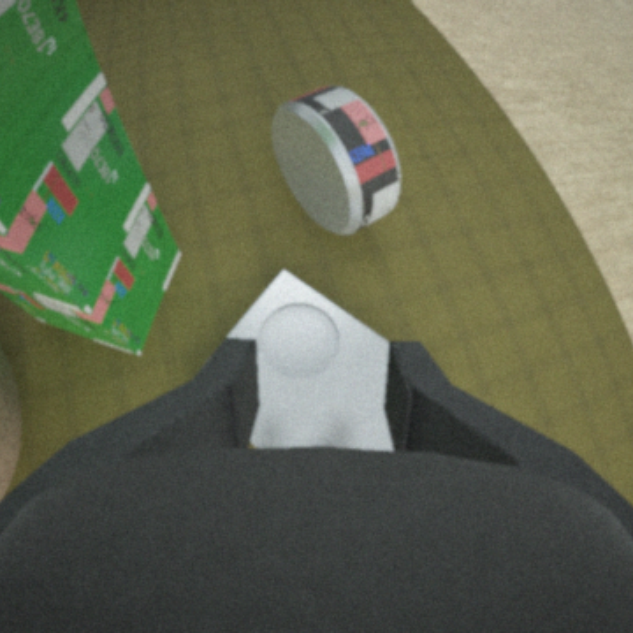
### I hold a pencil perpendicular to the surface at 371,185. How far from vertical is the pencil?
62°

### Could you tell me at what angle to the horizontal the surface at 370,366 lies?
0°

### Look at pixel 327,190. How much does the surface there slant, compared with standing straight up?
0°

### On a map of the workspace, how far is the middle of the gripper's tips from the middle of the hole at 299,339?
40 millimetres

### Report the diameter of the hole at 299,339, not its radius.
44 millimetres

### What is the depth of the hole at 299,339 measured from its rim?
5 millimetres

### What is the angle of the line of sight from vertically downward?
21°

